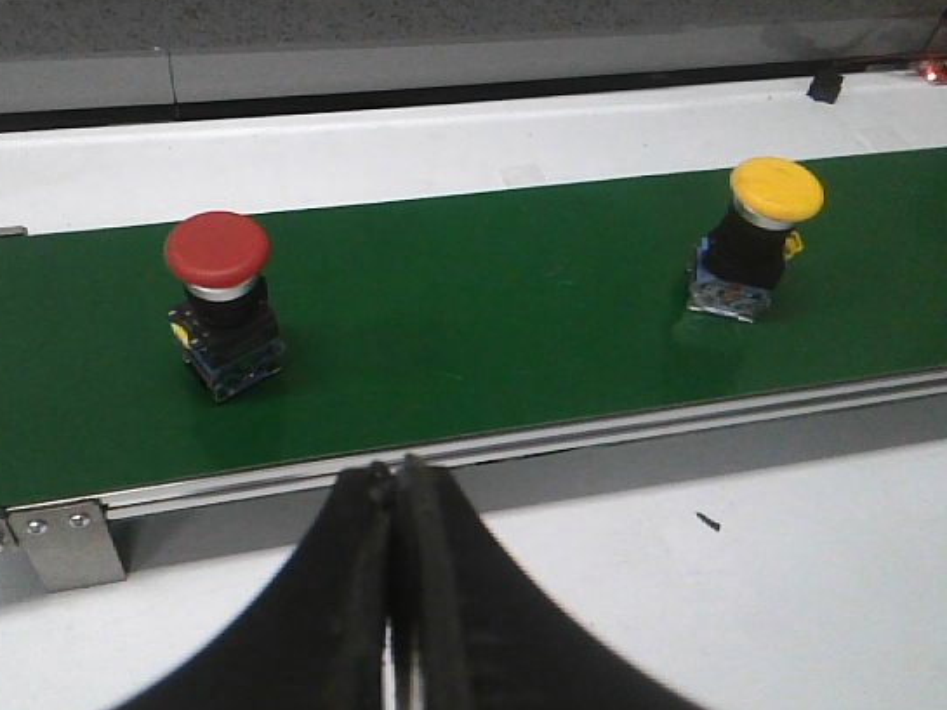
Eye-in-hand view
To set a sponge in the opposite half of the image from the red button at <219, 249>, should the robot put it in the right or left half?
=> right
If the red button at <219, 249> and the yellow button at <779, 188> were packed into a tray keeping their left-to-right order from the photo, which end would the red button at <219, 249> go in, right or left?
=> left
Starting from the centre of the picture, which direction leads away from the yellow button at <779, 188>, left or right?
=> left
